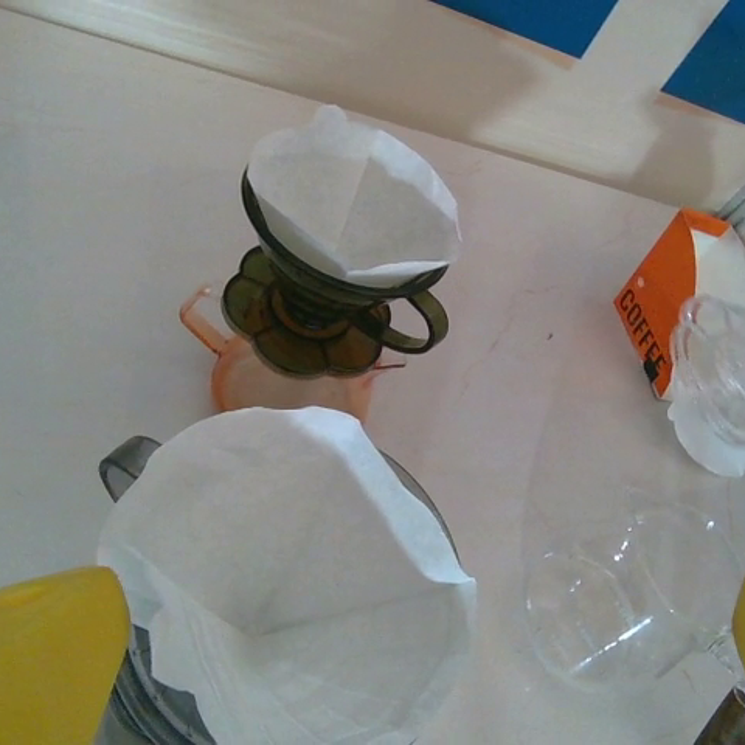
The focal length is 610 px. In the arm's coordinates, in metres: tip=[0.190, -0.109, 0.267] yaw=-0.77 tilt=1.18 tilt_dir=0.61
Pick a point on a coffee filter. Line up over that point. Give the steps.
Coffee filter: pixel (281, 544)
Where the gripper would land: below the picture
Gap right in the picture ≈ -0.003 m
Gap up in the picture ≈ 0.054 m
Picture right, in the arm's axes = (cos(yaw), sin(yaw)) = (cos(-0.77), sin(-0.77)) = (0.718, -0.696)
Picture up, in the arm's axes = (-sin(yaw), cos(yaw)) = (0.696, 0.718)
Move = gap right × picture right + gap up × picture up = -0.003 × (0.718, -0.696) + 0.054 × (0.696, 0.718) = (0.035, 0.041) m
New position = tip + move = (0.190, -0.109) + (0.035, 0.041) = (0.225, -0.068) m
Length of the move = √(0.035² + 0.041²) = 0.054 m
Lined up to begin with (within 0.02 m)? 0.054 ≥ 0.02, so no
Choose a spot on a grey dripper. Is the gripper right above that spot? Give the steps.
Grey dripper: pixel (123, 461)
Where the gripper would land: below the picture
Gap right in the picture ≈ -0.057 m
Gap up in the picture ≈ 0.062 m
Picture right, in the arm's axes = (cos(yaw), sin(yaw)) = (cos(-0.77), sin(-0.77)) = (0.718, -0.696)
Picture up, in the arm's axes = (-sin(yaw), cos(yaw)) = (0.696, 0.718)
Move = gap right × picture right + gap up × picture up = -0.057 × (0.718, -0.696) + 0.062 × (0.696, 0.718) = (0.002, 0.084) m
New position = tip + move = (0.190, -0.109) + (0.002, 0.084) = (0.192, -0.025) m
Length of the move = √(0.002² + 0.084²) = 0.084 m
Lined up (within 0.02 m)? 0.084 ≥ 0.02, so no
